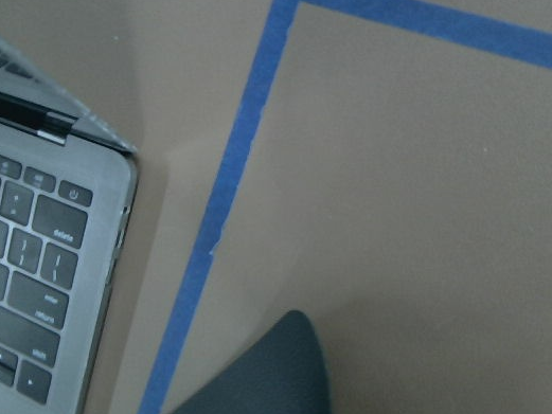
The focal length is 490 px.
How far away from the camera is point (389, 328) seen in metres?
0.173

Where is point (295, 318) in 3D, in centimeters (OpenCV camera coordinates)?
(0.7, 4.2, 18.3)

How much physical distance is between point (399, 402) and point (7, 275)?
0.173m

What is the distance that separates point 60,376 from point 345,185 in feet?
0.487

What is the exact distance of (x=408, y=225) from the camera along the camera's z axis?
0.168 metres

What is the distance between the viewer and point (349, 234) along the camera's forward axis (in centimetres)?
17.5

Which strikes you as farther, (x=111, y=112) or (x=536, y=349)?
(x=111, y=112)

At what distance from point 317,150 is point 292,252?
39 mm

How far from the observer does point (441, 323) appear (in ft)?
0.548

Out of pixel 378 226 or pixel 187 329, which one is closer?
pixel 378 226

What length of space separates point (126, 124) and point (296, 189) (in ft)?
0.254

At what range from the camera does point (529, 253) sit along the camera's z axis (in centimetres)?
15.6

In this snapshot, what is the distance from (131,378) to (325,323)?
0.299ft

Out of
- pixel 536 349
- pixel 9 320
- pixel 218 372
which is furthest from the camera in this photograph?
pixel 9 320

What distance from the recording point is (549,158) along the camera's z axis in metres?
0.153

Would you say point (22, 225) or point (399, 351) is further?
point (22, 225)

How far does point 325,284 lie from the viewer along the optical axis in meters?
0.179

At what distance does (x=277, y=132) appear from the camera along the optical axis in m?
0.181

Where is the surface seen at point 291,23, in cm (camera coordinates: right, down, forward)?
(0.6, -6.6, 17.7)

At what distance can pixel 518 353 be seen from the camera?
159 mm

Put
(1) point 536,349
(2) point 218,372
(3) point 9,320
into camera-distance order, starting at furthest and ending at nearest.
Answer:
(3) point 9,320 → (2) point 218,372 → (1) point 536,349

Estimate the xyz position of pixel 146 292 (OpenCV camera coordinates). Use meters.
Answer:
(-0.054, 0.036, 0.205)

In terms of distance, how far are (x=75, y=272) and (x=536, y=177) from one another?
0.584ft
